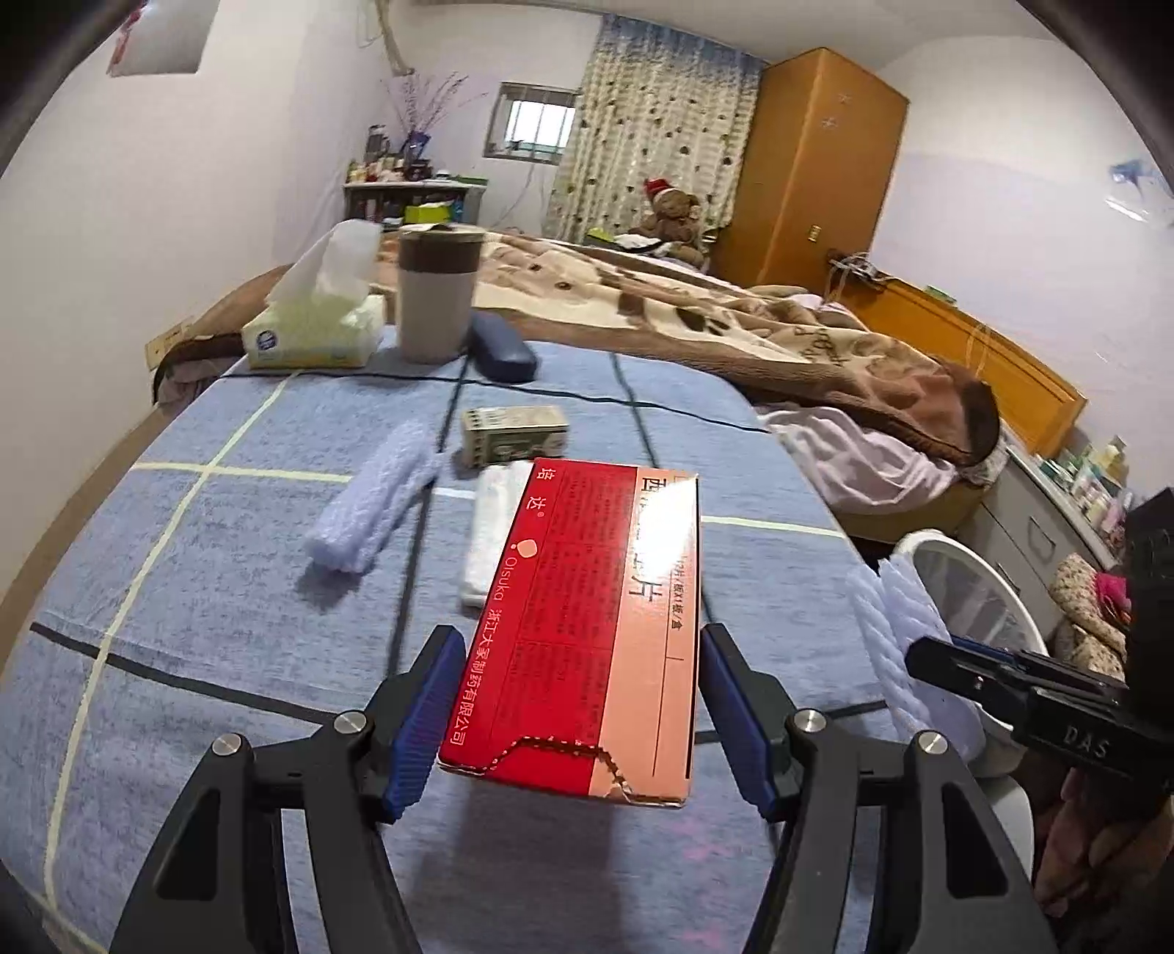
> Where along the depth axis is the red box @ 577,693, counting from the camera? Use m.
0.101 m.
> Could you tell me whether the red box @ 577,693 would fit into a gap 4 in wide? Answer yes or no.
Yes.
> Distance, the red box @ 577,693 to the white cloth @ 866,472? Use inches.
30.3 in.
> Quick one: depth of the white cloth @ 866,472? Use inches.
26.6 in.
